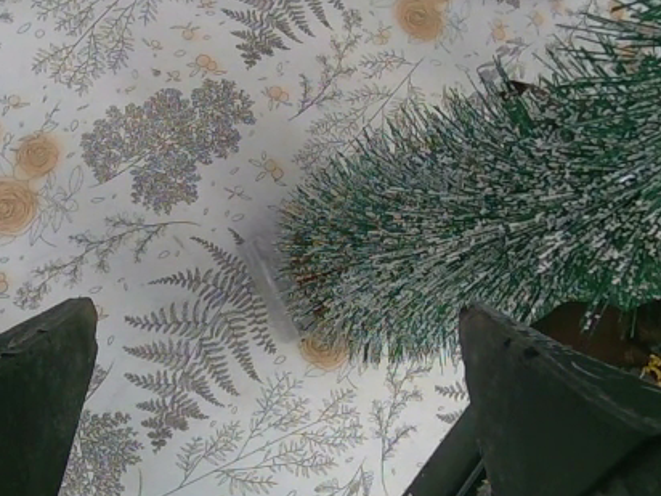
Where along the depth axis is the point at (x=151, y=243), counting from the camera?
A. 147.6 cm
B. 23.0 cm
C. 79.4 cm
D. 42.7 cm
D
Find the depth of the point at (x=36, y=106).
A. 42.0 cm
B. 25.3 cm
A
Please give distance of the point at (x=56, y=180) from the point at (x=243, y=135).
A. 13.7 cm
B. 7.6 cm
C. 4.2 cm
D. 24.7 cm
A
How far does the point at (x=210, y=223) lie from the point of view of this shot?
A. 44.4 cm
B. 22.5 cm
A
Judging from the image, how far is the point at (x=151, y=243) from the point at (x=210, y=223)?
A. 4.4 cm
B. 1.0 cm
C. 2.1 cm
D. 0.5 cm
A
